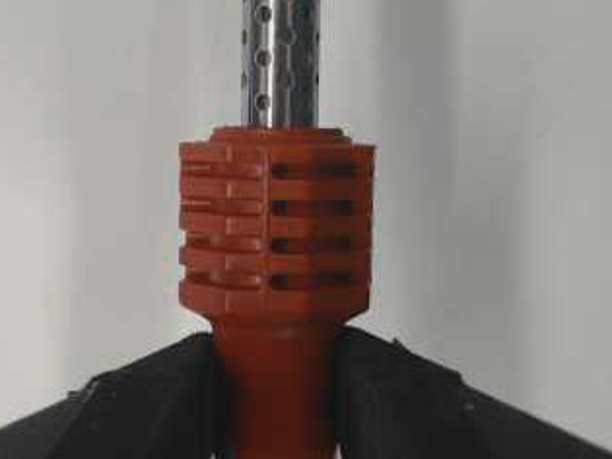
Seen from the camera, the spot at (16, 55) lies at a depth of 0.19 m.
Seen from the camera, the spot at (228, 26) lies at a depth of 0.20 m.
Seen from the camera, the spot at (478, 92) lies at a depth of 0.20 m.
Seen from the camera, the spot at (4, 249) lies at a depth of 0.20 m.
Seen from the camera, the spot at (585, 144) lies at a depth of 0.21 m.
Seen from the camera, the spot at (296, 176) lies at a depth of 0.15 m.
